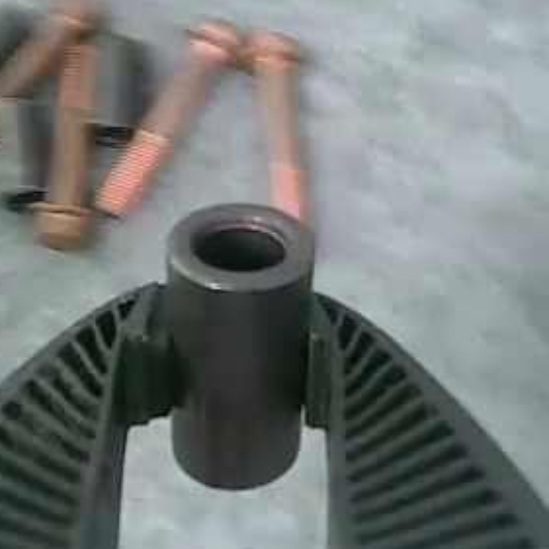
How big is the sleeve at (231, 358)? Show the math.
Real span: about 4.2 cm
Endpoints: (221, 489), (243, 205)
Span in pixels = sqrt((243 - 221)^2 + (489 - 205)^2) = 285 px
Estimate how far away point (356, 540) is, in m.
0.086
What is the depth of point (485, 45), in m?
0.297
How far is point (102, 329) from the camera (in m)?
0.121
